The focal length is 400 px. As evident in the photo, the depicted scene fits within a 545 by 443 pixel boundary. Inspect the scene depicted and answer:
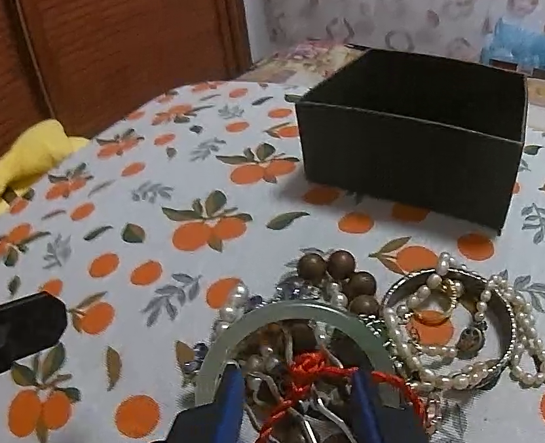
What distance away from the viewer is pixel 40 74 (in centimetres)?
75.3

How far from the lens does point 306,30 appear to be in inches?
83.09

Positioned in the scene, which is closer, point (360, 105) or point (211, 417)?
point (211, 417)

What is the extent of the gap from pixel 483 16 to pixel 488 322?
2.03 meters

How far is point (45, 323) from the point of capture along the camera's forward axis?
0.358 feet

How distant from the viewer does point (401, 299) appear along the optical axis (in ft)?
0.57

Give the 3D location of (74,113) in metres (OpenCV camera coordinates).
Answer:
(-0.471, -0.269, 0.860)

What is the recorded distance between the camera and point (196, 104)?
412 millimetres

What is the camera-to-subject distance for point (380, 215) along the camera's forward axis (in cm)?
22.5

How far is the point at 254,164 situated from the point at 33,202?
8.01 inches

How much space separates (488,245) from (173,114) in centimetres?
32.5

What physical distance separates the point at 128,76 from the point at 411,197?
971 millimetres

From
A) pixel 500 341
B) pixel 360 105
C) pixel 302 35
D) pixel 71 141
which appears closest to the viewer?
pixel 500 341

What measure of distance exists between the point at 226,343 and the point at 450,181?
0.476ft

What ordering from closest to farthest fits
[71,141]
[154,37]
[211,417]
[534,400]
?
[211,417], [534,400], [71,141], [154,37]

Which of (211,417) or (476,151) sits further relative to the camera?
(476,151)

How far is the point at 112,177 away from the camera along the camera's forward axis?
1.043ft

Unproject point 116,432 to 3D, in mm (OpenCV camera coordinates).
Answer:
(-68, 86, 144)

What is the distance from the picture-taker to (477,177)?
0.19 meters

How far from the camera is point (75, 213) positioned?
285mm

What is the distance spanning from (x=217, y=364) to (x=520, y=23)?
212.1 centimetres

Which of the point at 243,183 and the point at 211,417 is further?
the point at 243,183

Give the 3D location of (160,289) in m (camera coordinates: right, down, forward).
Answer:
(-0.059, 0.035, 0.206)
